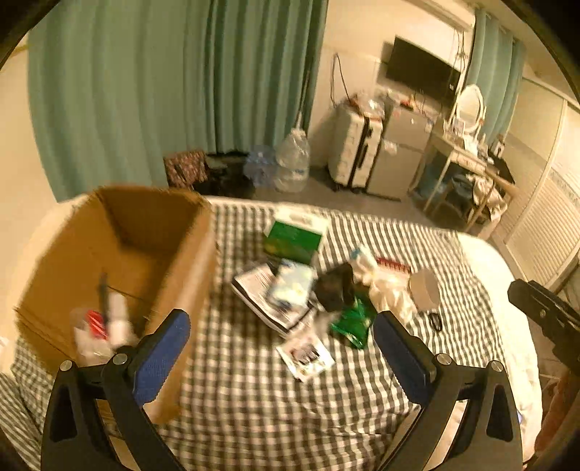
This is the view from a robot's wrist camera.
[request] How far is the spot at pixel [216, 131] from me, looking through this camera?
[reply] The spot at pixel [216, 131] sits about 69.0 in away.
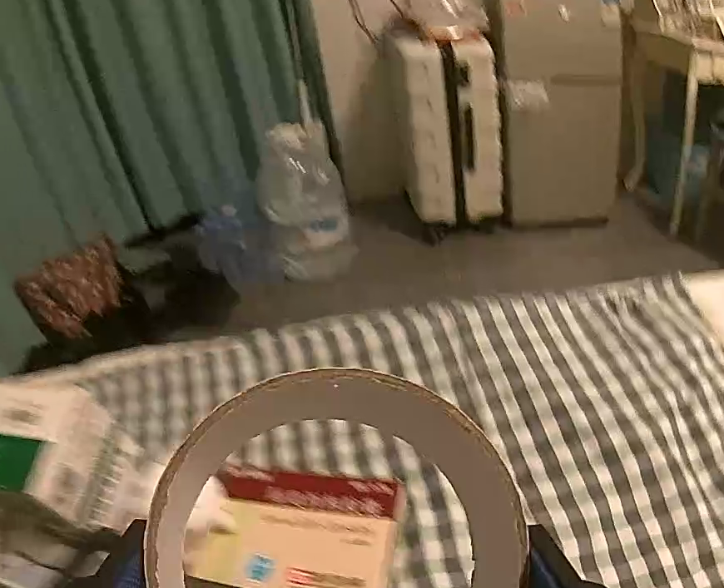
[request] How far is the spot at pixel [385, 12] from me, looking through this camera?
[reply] The spot at pixel [385, 12] sits about 61.7 in away.
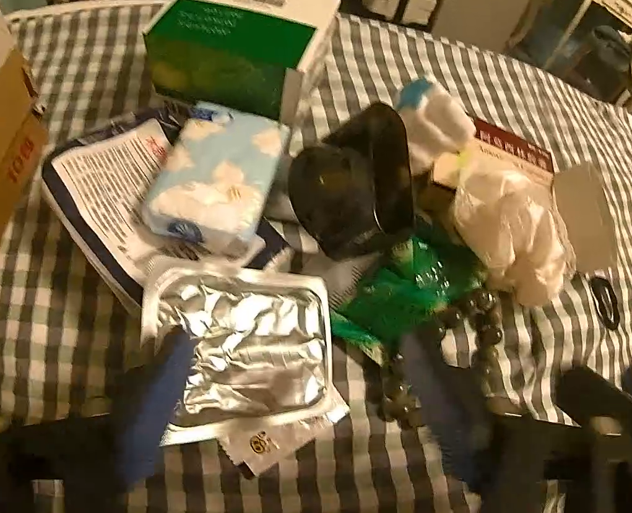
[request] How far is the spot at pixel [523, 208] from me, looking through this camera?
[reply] The spot at pixel [523, 208] sits about 6.9 in away.
